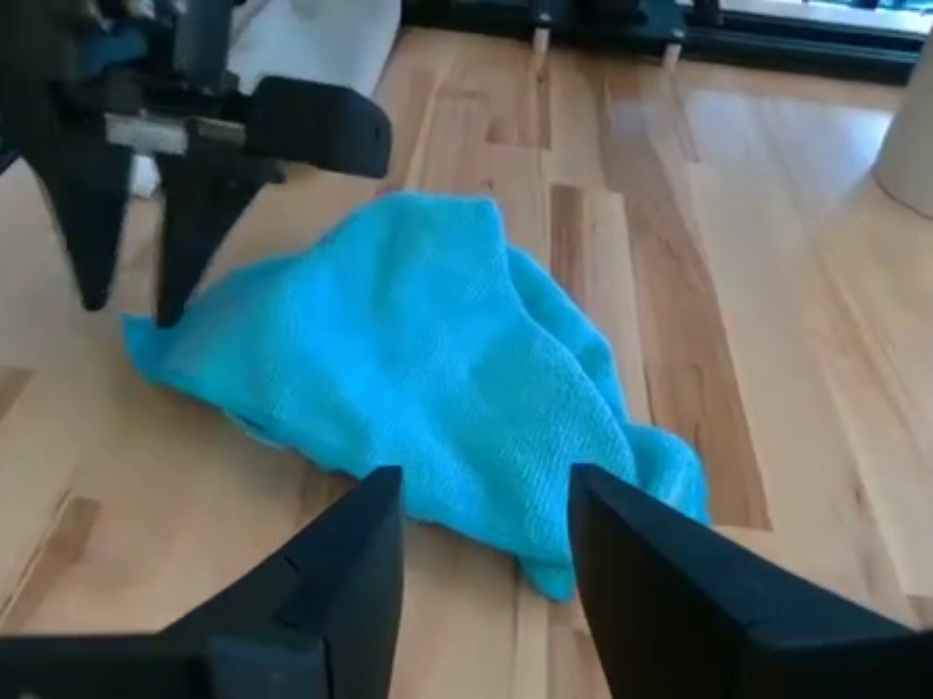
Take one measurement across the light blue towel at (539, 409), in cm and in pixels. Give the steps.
True size ≈ 18.7 cm
Edge pixels: (267, 261), (703, 498)
Apparent size = √((703 - 267)² + (498 - 261)²) = 496 px
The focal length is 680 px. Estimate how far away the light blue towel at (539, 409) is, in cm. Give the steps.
Distance from the camera = focal length · true size / apparent size = 680 · 18.7 / 496 = 25.6 cm
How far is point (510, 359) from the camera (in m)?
0.247
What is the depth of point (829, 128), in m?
0.503
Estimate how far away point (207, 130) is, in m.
0.233
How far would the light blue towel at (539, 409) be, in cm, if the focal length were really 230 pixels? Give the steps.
Distance from the camera = focal length · true size / apparent size = 230 · 18.7 / 496 = 8.7 cm
